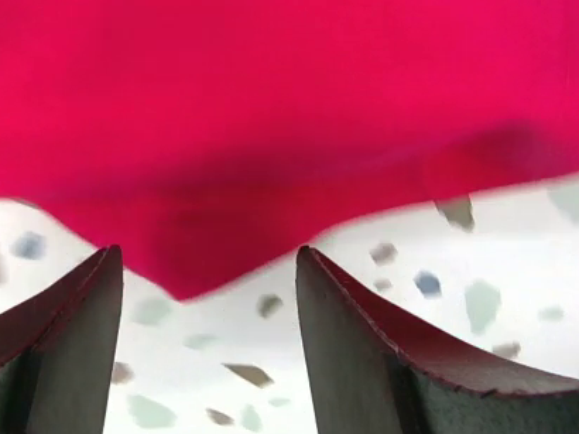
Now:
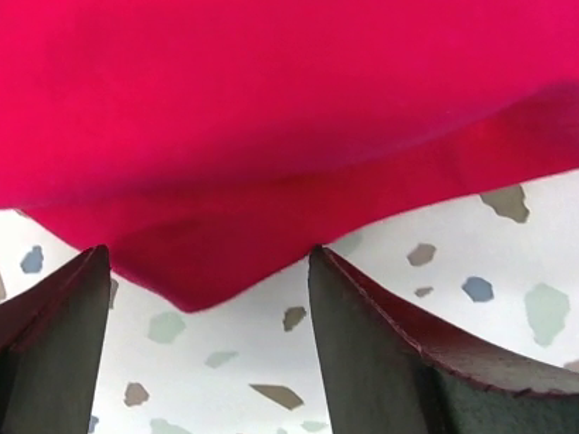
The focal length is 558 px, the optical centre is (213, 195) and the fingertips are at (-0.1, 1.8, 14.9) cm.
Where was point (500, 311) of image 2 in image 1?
[445, 304]
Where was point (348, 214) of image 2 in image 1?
[324, 216]
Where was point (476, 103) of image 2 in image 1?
[438, 128]
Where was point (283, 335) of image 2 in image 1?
[258, 321]
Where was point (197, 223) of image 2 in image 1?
[191, 220]
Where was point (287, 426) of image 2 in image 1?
[255, 402]
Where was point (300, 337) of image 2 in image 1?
[274, 323]
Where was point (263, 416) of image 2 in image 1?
[234, 392]
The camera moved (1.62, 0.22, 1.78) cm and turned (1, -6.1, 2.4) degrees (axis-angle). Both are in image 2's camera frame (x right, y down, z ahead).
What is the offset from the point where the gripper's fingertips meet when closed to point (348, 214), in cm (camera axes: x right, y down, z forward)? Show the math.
Match in image 1: (324, 216)
Lens distortion: small
Without the rotation = (324, 216) rotated by (-1, 6.1, -2.4) degrees = (388, 220)
Shift in x = 388 - 348 = 40 px
Pixels from centre = 388 - 213 = 175 px
Depth = (focal length · move right - pixels from centre · move ahead) / shift = (558 · 1.62 - 175 · 1.78) / 40 = (903.96 - 311.5) / 40 = 592.46 / 40 = 14.8 cm
Right of the camera = (x - centre x) · depth / focal length = (348 - 213) · 14.8 / 558 = 3.6 cm
Down from the camera = (y - centre y) · depth / focal length = (214 - 195) · 14.8 / 558 = 0.5 cm
Offset = (right, down, depth) - fingertips = (3.6, 0.5, 14.8) - (-0.1, 1.8, 14.9) = (3.7, -1.3, -0.1) cm
Between the fingers? maybe
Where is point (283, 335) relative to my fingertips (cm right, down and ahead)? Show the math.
Match in image 1: (258, 321)
Lens distortion: small
Without the rotation = (258, 321) rotated by (-1, 6.1, -2.4) degrees = (324, 330)
Shift in x = 324 - 283 = 41 px
Pixels from centre = 324 - 213 = 111 px
Depth = (focal length · move right - pixels from centre · move ahead) / shift = (558 · 1.62 - 111 · 1.78) / 41 = (903.96 - 197.58) / 41 = 706.38 / 41 = 17.2 cm
Right of the camera = (x - centre x) · depth / focal length = (283 - 213) · 17.2 / 558 = 2.2 cm
Down from the camera = (y - centre y) · depth / focal length = (335 - 195) · 17.2 / 558 = 4.3 cm
Offset = (right, down, depth) - fingertips = (2.2, 4.3, 17.2) - (-0.1, 1.8, 14.9) = (2.3, 2.5, 2.3) cm
Between the fingers? no
